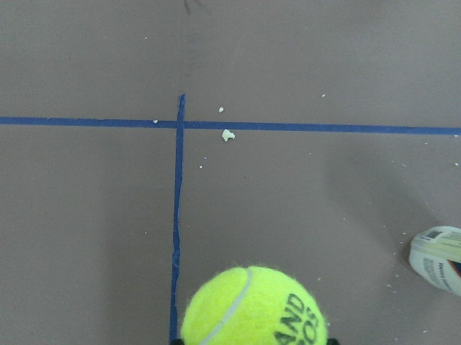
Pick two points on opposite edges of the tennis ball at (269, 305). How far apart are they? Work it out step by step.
Physical size ≈ 5.7 cm
Edge pixels: (189, 305), (317, 305)
Size in the image = 317 - 189 = 128 px
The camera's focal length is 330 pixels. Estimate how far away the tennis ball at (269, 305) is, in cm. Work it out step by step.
Depth = focal length × physical size / size in the image = 330 × 5.7 / 128 = 14.7 cm
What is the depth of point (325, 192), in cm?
39.9
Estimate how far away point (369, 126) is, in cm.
40.6
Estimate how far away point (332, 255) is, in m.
0.40
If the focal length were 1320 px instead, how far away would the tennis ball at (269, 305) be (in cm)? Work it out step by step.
Depth = focal length × physical size / size in the image = 1320 × 5.7 / 128 = 58.8 cm
